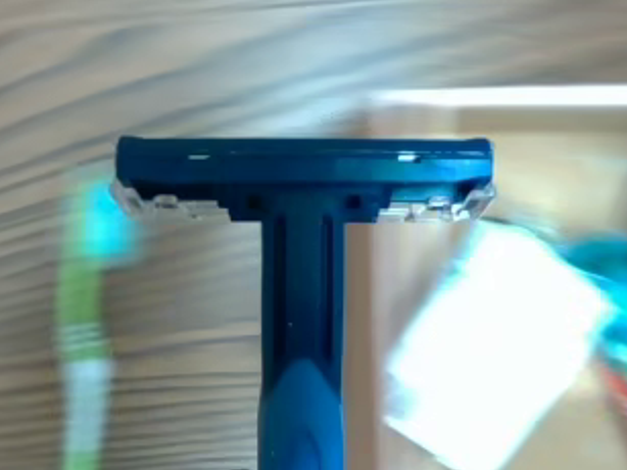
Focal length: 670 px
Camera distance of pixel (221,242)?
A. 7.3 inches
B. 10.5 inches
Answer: B
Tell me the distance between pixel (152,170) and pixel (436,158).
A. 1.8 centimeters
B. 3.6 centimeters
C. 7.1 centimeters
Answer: B
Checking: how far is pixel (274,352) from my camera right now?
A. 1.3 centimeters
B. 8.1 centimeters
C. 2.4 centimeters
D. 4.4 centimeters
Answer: B
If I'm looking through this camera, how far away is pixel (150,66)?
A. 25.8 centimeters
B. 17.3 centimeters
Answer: A
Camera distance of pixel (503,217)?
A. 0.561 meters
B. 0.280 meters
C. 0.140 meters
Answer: B
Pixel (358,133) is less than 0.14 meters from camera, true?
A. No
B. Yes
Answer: A
